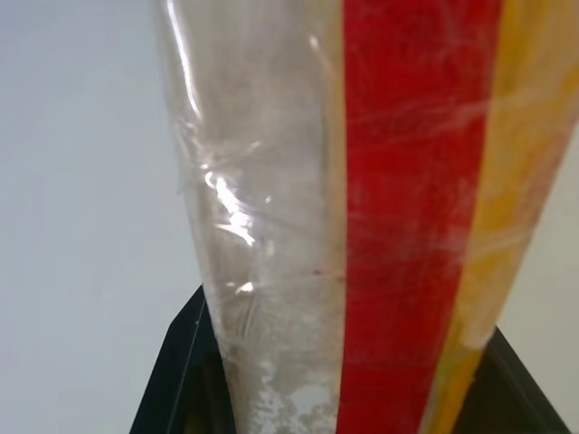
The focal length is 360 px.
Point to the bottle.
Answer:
(379, 218)

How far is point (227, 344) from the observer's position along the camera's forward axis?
0.06 meters

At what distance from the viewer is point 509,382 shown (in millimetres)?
67

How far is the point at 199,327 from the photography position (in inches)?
2.55
